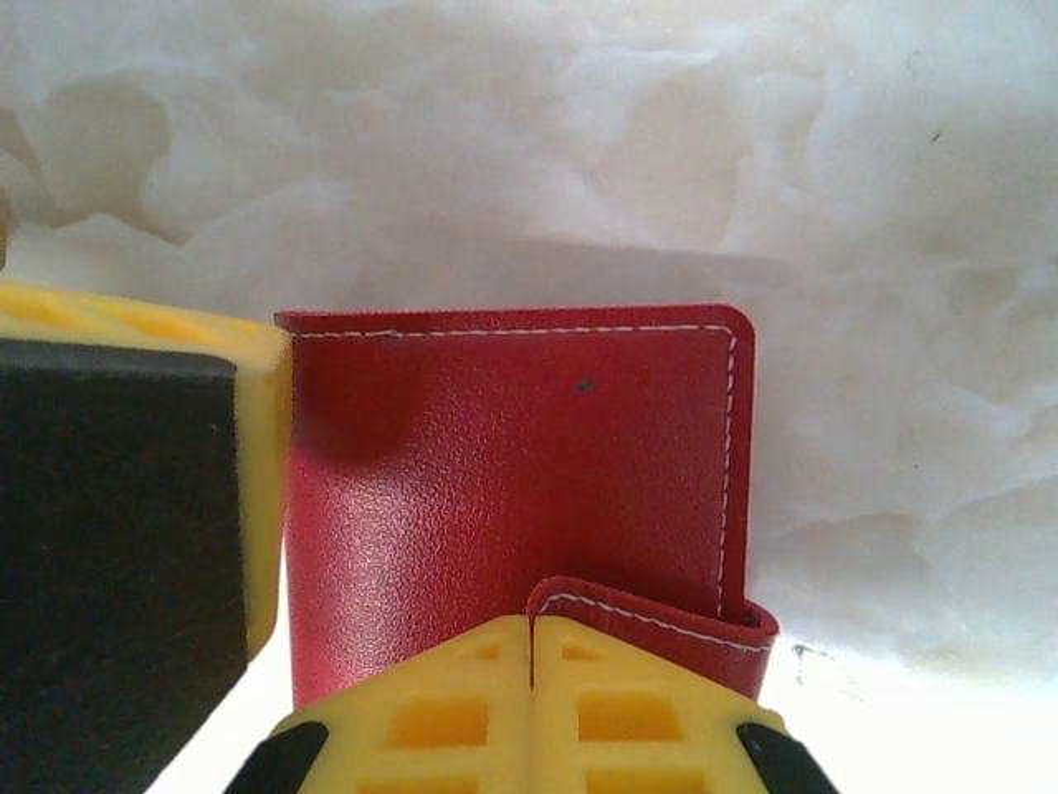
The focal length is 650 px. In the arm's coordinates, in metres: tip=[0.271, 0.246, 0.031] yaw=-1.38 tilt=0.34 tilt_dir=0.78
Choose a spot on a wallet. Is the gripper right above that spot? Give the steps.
Wallet: at (495, 478)
Where the gripper would land: (558, 580)
Error right in the picture: about -0.006 m
Error up in the picture: about 0.023 m
Picture right, in the arm's axes = (cos(yaw), sin(yaw)) = (cos(-1.38), sin(-1.38)) = (0.190, -0.982)
Picture up, in the arm's axes = (-sin(yaw), cos(yaw)) = (0.982, 0.190)
Move = error right * picture right + error up * picture up = -0.006 * (0.190, -0.982) + 0.023 * (0.982, 0.190) = (0.021, 0.010) m
Goal = tip + move = (0.271, 0.246) + (0.021, 0.010) = (0.292, 0.256) m
Length of the move = sqrt(0.021^2 + 0.010^2) = 0.023 m
Lined up (within 0.02 m)? 0.023 >= 0.02, so no
